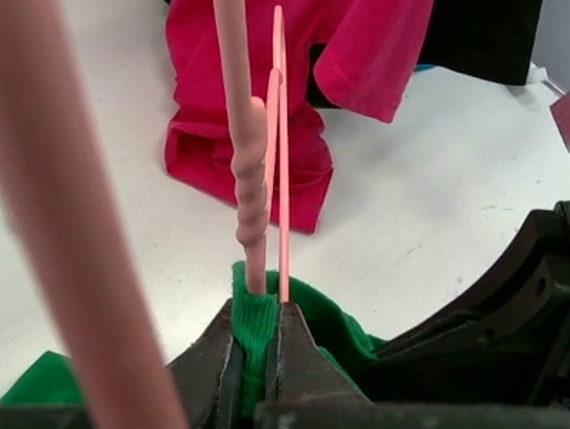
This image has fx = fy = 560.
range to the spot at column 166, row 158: 20.0 inches
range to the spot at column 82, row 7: 24.2 inches
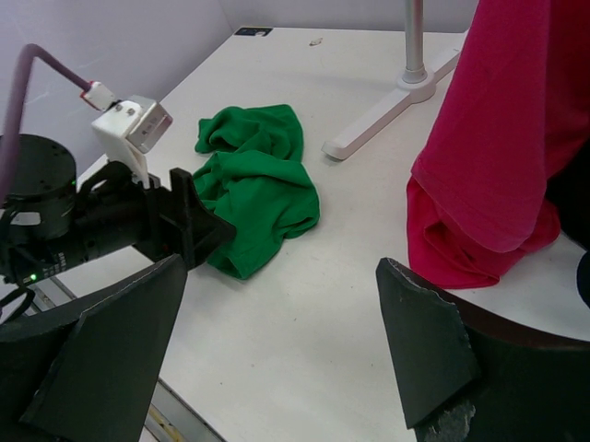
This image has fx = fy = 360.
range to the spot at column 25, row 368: 2.4 inches
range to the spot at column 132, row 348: 4.0 inches
